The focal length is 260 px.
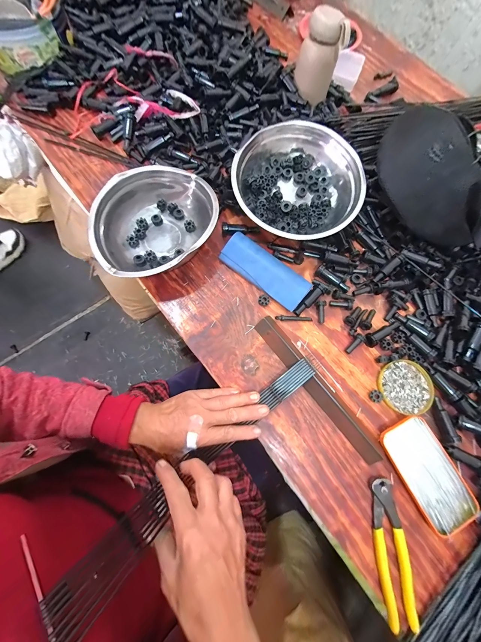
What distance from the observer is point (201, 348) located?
0.418 metres

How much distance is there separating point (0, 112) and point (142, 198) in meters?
0.437

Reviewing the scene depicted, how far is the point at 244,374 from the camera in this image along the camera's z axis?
1.362ft

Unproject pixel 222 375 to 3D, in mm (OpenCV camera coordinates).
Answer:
(-29, 86, 412)

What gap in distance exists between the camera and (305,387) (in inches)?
15.99

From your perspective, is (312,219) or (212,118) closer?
(312,219)

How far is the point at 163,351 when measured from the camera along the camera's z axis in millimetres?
1164

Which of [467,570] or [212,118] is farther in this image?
[212,118]

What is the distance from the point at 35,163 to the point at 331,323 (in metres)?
0.814

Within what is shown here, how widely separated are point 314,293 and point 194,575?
389 millimetres

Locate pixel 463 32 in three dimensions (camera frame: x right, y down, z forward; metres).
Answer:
(0.968, -1.254, 1.133)

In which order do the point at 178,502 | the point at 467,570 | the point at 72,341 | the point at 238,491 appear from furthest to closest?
the point at 72,341
the point at 238,491
the point at 467,570
the point at 178,502

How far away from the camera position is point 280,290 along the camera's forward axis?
44.5cm

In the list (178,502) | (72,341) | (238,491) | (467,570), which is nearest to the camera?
(178,502)

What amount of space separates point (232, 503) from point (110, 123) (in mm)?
703

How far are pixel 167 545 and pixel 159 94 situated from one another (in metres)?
0.805

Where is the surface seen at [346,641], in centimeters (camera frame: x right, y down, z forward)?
(19.4, 58.4, 47.5)

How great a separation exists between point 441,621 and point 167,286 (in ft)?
1.954

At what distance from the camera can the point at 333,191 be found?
493 millimetres

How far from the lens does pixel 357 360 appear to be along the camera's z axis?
1.429 ft

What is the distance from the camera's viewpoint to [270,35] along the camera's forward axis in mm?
670

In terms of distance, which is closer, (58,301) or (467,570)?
(467,570)

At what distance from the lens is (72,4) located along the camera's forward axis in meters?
0.610
